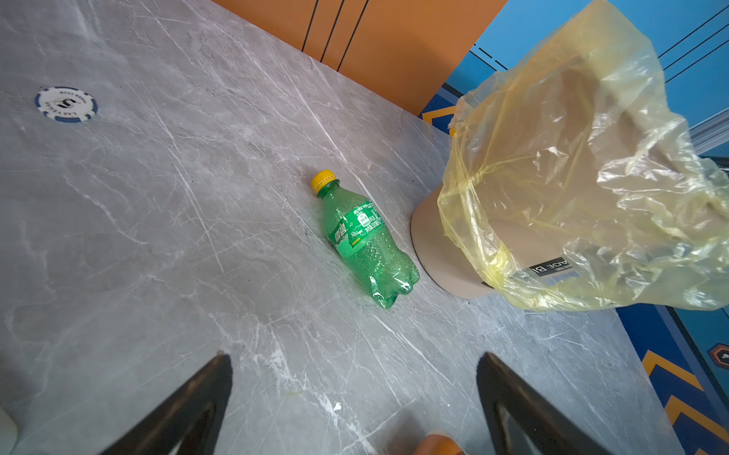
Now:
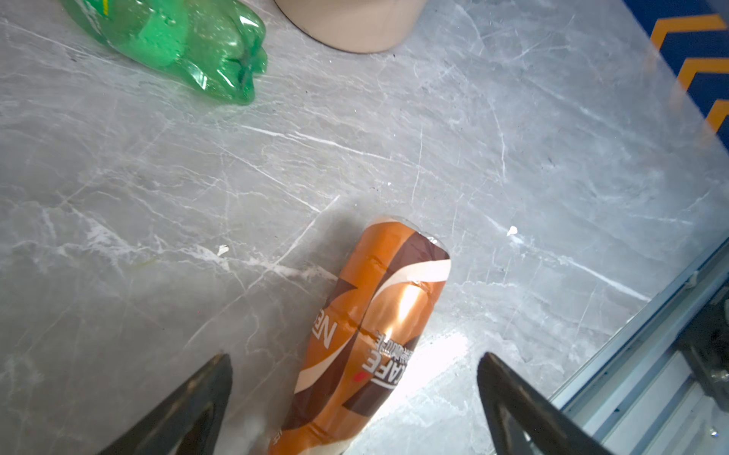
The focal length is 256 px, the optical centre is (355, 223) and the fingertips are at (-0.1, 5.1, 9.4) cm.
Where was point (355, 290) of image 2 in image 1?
out of view
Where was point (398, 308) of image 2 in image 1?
out of view
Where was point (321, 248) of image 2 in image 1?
[395, 439]
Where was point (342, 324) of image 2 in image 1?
out of view
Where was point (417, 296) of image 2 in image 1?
out of view
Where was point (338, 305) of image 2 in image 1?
out of view
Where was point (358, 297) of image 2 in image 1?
out of view
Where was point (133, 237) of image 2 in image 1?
[293, 368]
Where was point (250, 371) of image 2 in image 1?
out of view
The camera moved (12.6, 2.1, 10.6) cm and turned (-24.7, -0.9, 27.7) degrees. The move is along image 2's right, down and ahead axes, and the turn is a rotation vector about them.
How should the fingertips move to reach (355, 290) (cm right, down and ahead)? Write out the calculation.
In image 1: out of view, so can't triangulate
Depth by eye ≈ 13.3 cm
Right of the camera ≈ 0.0 cm
Down from the camera ≈ 3.3 cm
Offset = (right, down, depth) - fingertips = (0.0, 3.3, 13.3) - (-0.1, 5.1, 9.4) = (0.1, -1.8, 3.9) cm
Would closing now pinch that exact spot? no
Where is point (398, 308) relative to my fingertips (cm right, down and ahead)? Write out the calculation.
In image 1: out of view, so can't triangulate
Depth by eye ≈ 12.9 cm
Right of the camera ≈ 2.1 cm
Down from the camera ≈ 4.0 cm
Offset = (right, down, depth) - fingertips = (2.1, 4.0, 12.9) - (-0.1, 5.1, 9.4) = (2.2, -1.1, 3.5) cm
Would closing now pinch that exact spot? no
